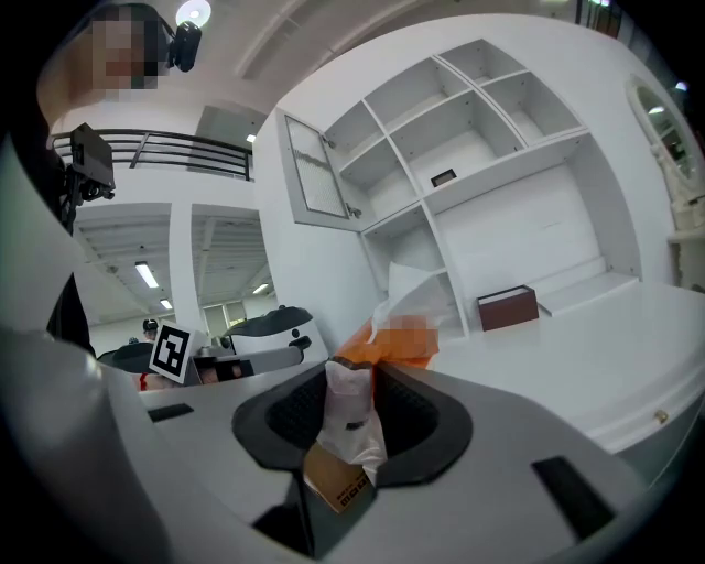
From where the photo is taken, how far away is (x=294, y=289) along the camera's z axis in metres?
1.449

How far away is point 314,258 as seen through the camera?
123.5 cm

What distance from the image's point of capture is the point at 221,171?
1.758m

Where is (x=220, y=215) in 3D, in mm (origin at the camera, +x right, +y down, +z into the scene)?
(-1551, -754, 1552)

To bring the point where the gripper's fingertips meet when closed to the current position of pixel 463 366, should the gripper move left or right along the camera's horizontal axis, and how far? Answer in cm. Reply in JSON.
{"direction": "right", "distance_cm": 29.5}

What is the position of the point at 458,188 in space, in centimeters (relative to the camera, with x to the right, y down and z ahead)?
(36.7, -32.2, 48.6)

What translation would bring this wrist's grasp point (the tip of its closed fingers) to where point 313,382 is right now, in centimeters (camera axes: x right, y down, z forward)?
(-1.6, 0.3, -2.5)

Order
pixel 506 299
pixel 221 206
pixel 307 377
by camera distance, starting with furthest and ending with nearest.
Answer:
pixel 221 206, pixel 506 299, pixel 307 377

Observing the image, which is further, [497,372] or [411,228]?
[411,228]

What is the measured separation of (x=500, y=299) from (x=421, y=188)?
576 mm

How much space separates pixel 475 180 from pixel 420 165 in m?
0.356

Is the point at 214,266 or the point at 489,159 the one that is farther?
the point at 214,266

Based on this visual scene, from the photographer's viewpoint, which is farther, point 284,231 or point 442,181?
point 284,231

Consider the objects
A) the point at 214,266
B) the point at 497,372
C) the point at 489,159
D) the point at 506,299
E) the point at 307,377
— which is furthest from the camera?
the point at 214,266

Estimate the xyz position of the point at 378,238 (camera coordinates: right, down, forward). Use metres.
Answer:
(0.113, -0.198, 0.770)

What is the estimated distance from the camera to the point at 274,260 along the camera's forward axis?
162.2 centimetres

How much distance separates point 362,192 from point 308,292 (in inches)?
33.88

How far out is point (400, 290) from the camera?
10.6cm

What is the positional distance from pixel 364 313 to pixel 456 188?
2.648ft

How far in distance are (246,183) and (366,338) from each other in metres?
2.477

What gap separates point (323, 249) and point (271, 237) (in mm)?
822

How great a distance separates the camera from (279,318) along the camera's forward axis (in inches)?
34.96

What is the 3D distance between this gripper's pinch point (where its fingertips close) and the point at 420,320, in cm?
5.7

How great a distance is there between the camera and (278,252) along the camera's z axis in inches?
61.53

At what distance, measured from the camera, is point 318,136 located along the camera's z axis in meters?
0.694

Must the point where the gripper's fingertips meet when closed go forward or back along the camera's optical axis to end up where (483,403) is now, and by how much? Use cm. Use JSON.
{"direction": "back", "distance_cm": 6.0}

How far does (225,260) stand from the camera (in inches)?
117.00
